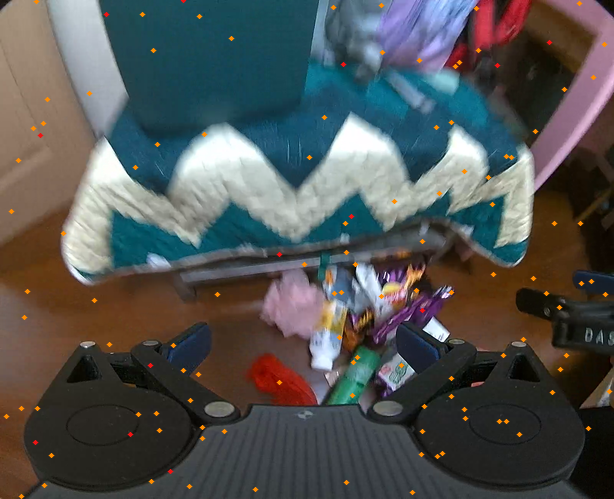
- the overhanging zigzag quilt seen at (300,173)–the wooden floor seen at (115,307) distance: 0.53 metres.
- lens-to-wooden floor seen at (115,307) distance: 0.54 metres.
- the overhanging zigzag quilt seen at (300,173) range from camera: 0.29 metres.
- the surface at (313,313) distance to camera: 0.52 metres.
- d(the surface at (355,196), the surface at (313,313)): 0.26 metres.
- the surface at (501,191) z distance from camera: 0.38 metres.
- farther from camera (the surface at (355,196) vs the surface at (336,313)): The surface at (336,313).
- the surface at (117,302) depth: 0.55 metres.
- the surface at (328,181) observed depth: 0.30 metres.
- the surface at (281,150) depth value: 0.27 metres.
